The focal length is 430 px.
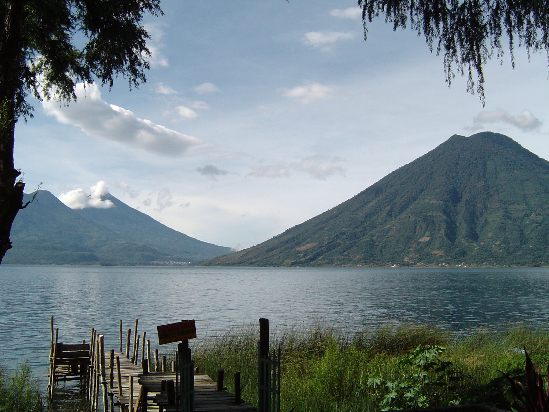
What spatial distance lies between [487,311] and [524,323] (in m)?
10.9

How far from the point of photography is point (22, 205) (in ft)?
17.7

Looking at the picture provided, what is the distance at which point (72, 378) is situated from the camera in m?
17.0

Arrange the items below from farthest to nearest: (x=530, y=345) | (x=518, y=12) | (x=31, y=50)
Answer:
(x=530, y=345) > (x=31, y=50) > (x=518, y=12)

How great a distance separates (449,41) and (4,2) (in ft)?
21.6

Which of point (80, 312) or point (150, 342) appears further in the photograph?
point (80, 312)

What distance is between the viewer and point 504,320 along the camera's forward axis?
1312 inches

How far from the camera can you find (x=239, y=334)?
2039cm

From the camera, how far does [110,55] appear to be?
8141 mm

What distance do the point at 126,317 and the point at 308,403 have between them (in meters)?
30.7

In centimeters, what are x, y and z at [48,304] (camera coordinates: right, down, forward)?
(-2473, 1080, 4669)

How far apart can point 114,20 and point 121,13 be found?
30cm

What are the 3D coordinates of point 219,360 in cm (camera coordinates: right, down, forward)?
(-191, 539, 1492)

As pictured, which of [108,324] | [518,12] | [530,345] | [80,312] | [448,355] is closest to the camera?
[518,12]

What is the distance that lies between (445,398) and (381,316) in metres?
27.5

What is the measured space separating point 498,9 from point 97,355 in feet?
42.5

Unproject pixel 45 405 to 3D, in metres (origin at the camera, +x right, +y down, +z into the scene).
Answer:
(-7.41, 6.44, 13.79)

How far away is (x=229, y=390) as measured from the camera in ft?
36.9

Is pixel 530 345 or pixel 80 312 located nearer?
pixel 530 345

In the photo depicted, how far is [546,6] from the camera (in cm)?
521

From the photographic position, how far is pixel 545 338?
16.3m

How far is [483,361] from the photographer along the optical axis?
1247cm

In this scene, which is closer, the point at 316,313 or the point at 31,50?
the point at 31,50
